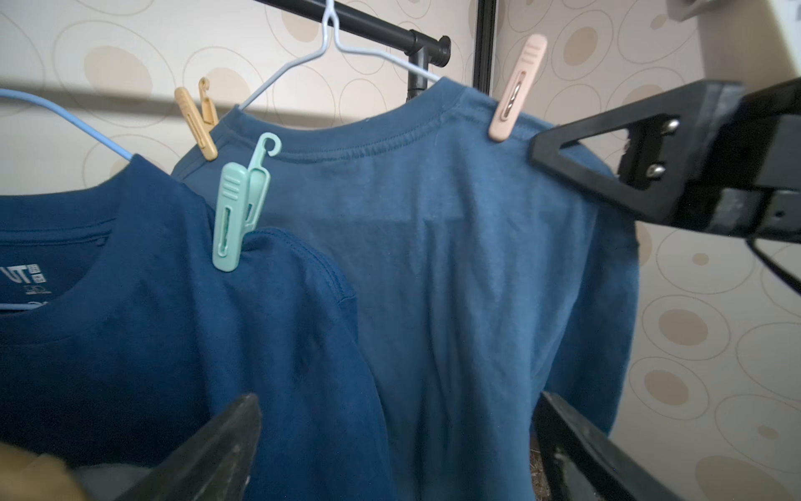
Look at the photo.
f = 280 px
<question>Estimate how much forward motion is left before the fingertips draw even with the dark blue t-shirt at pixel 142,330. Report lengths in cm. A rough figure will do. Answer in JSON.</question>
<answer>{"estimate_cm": 6}</answer>
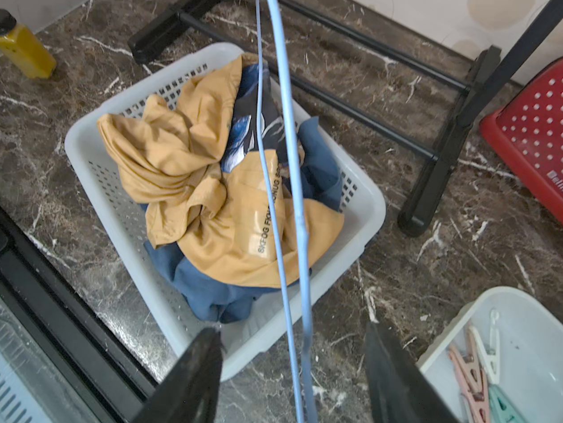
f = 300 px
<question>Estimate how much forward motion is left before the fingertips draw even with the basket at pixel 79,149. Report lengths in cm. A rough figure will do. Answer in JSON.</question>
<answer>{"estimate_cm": 28}</answer>
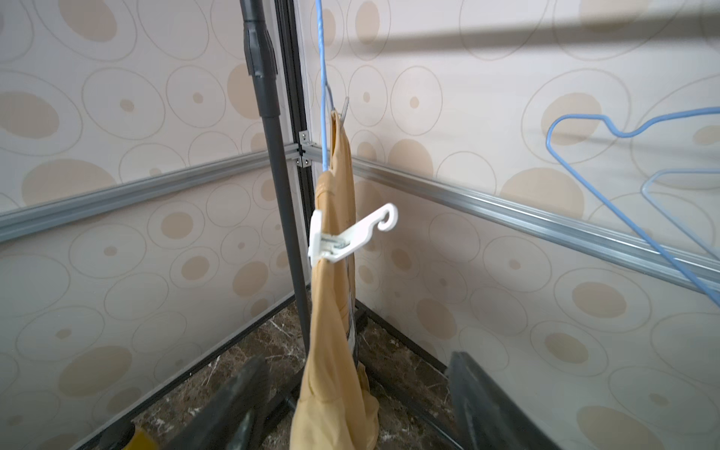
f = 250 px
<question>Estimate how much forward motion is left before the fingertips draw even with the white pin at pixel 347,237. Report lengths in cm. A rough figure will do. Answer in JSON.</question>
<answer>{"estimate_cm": 7}</answer>
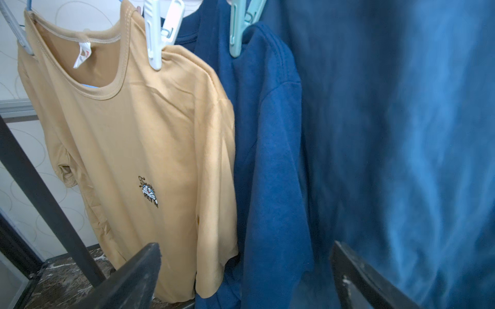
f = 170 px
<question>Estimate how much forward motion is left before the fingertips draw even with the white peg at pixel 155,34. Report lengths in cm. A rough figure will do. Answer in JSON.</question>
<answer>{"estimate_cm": 14}</answer>
